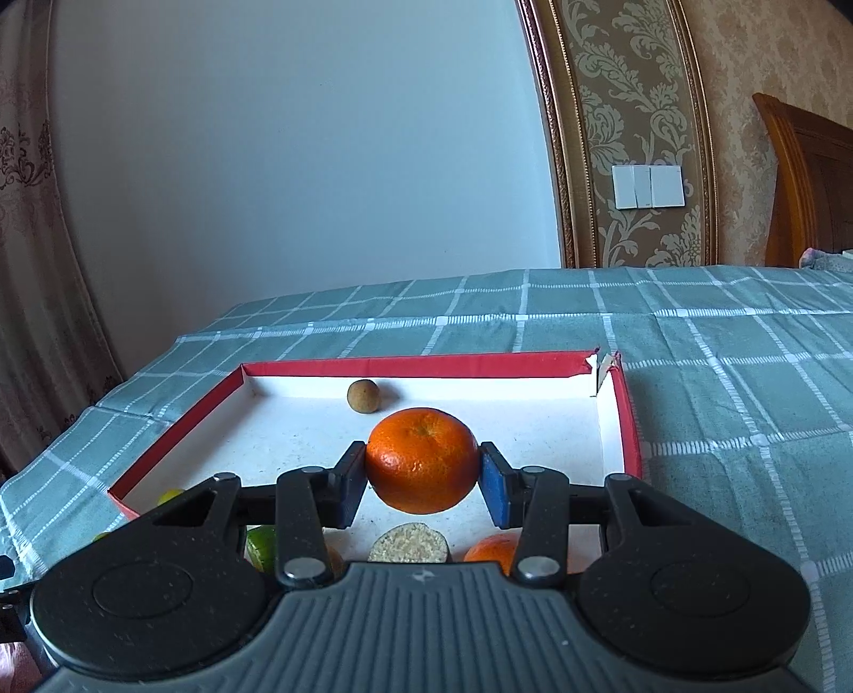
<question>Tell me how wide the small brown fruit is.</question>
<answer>26 mm</answer>
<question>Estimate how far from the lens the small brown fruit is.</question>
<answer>290 mm</answer>
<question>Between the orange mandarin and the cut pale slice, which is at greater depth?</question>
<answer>the cut pale slice</answer>
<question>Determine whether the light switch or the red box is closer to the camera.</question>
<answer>the red box</answer>
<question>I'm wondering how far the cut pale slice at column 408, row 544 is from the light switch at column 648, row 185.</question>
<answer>802 mm</answer>
